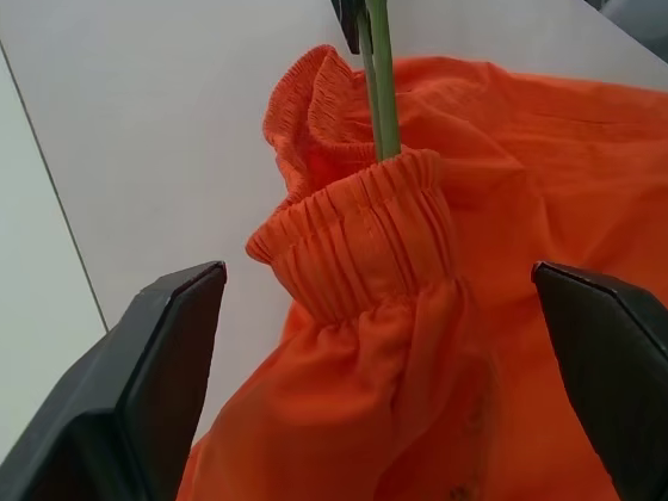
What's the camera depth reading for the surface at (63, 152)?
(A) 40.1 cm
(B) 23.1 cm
(A) 40.1 cm
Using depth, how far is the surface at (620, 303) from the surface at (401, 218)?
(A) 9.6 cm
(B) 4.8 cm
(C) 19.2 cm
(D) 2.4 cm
(B) 4.8 cm
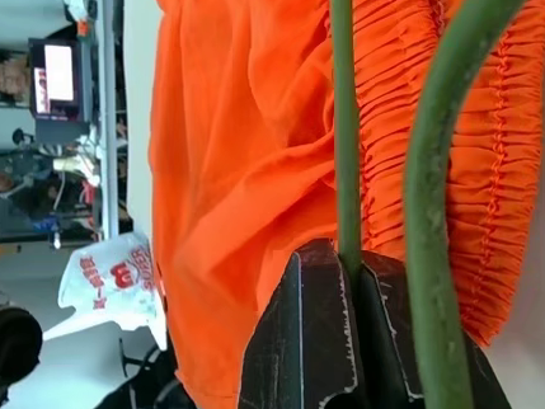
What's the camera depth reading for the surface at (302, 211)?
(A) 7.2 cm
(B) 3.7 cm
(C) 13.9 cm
(C) 13.9 cm
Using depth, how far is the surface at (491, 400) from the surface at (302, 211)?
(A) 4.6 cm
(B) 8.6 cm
(B) 8.6 cm
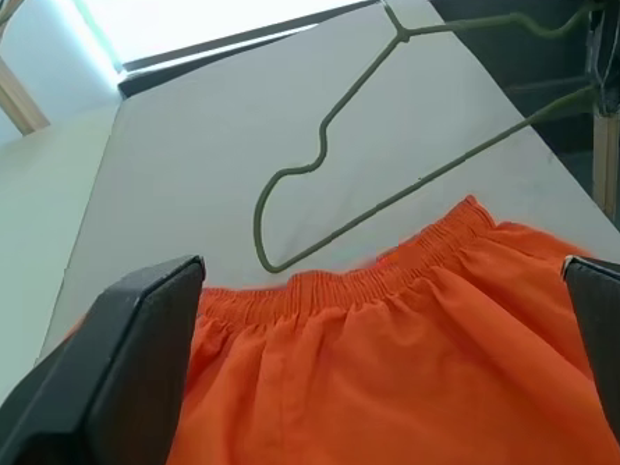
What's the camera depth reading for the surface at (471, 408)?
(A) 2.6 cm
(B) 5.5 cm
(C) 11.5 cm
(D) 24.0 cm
(D) 24.0 cm
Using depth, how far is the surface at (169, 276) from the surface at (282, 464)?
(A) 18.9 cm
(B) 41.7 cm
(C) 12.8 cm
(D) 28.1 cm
(A) 18.9 cm
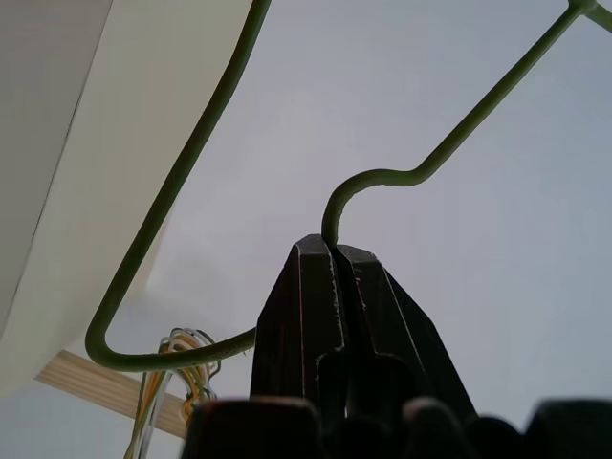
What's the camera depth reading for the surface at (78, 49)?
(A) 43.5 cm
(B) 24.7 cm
(B) 24.7 cm
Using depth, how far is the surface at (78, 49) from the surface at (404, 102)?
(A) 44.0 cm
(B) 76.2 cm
(A) 44.0 cm
